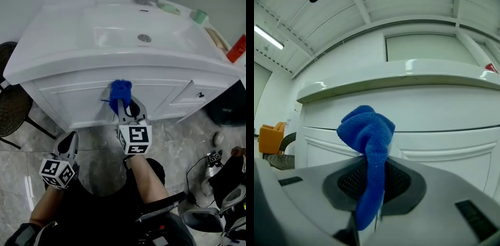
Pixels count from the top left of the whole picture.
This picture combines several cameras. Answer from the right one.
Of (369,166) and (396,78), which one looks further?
(396,78)

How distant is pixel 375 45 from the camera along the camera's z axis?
0.97 meters

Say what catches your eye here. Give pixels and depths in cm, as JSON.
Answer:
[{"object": "crumpled blue terry cloth", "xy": [366, 137], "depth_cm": 9.5}]

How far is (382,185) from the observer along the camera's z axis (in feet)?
0.30

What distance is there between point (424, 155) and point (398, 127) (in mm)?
68

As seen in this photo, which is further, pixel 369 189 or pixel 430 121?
pixel 430 121

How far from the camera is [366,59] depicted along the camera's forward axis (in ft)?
3.05

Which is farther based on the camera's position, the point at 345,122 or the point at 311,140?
the point at 311,140

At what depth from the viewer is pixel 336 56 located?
1265 mm

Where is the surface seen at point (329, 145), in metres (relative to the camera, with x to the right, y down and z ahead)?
(-0.118, 0.058, 0.179)

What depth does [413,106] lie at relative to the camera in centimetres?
13.9

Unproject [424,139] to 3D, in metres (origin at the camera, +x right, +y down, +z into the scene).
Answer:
(0.081, 0.030, 0.125)

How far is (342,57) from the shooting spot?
1155 mm

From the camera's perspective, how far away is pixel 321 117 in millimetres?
204

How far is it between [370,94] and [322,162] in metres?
0.22

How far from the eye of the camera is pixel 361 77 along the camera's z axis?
14.9cm

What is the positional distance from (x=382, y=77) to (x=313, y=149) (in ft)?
0.90

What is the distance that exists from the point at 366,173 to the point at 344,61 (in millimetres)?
1630
